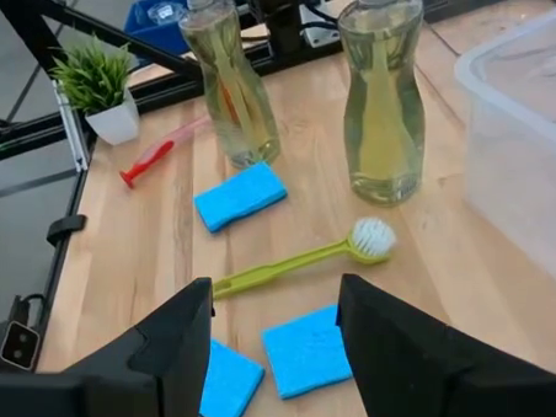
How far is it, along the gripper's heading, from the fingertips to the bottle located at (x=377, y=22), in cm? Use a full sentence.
Along where the gripper points, the separation between its tips and the bottle located at (x=377, y=22) is 23 cm.

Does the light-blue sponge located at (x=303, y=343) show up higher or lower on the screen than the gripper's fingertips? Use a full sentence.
The light-blue sponge located at (x=303, y=343) is lower in the photo.

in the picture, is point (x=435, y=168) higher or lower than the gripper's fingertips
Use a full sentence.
In the picture, point (x=435, y=168) appears higher than the gripper's fingertips.

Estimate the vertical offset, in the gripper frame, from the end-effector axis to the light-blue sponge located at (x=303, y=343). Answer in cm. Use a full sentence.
The up/down move of the end effector in its own frame that lines it up with the light-blue sponge located at (x=303, y=343) is 16 cm down.

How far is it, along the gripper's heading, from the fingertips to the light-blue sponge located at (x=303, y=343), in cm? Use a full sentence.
Along where the gripper points, the separation between its tips and the light-blue sponge located at (x=303, y=343) is 19 cm.

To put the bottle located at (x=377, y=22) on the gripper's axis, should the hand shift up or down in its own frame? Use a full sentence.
In the gripper's own frame, the vertical direction toward the bottle located at (x=377, y=22) is up.

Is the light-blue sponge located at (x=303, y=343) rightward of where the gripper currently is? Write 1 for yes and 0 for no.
1

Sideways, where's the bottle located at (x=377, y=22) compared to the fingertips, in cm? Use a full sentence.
The TCP must translate sideways to align with the bottle located at (x=377, y=22), by 9 cm right.

